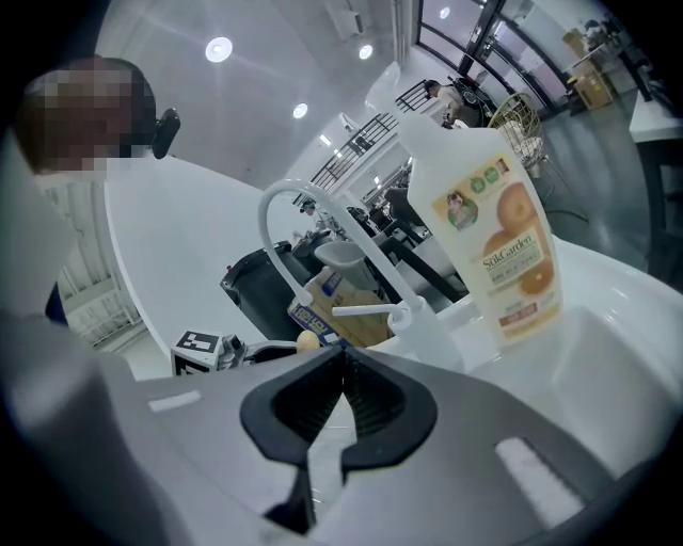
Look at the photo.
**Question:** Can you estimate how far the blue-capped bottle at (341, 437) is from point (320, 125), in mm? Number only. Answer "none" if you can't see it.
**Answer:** none

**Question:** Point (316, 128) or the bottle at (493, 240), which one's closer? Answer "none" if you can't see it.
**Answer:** bottle at (493, 240)

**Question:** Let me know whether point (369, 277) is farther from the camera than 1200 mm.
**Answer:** no

